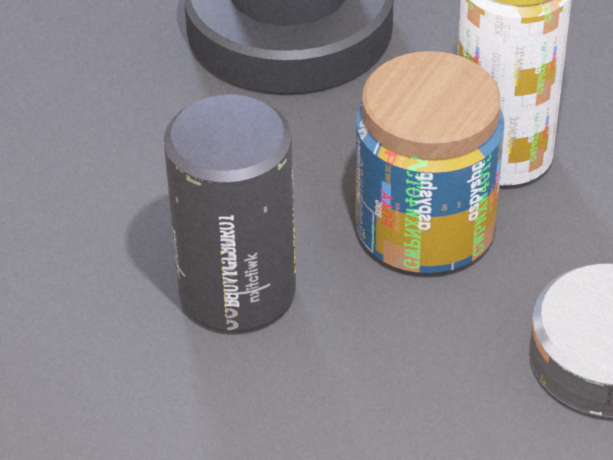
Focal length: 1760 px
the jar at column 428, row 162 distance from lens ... 93.6 cm
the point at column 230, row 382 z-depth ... 94.6 cm
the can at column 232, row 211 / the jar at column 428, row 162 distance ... 11.2 cm
